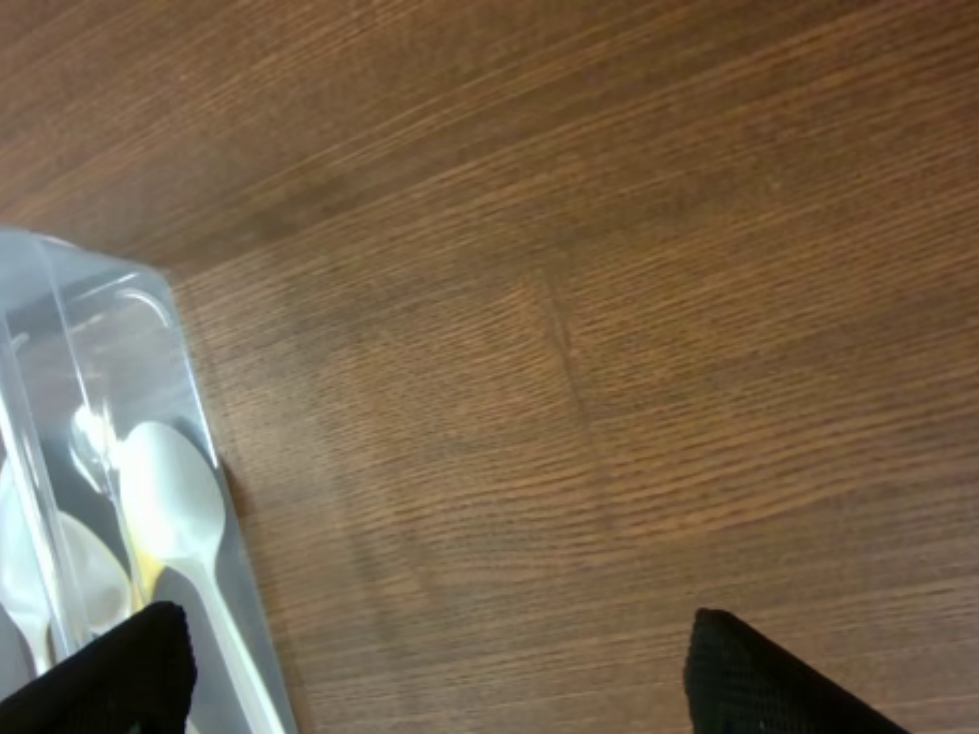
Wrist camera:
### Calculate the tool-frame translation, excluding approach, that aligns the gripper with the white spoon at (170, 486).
Left: 0.108 m, then down: 0.082 m.

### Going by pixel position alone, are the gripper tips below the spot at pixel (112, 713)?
No.

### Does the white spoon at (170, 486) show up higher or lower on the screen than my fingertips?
Higher.

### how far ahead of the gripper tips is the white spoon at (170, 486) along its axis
About 0.165 m.

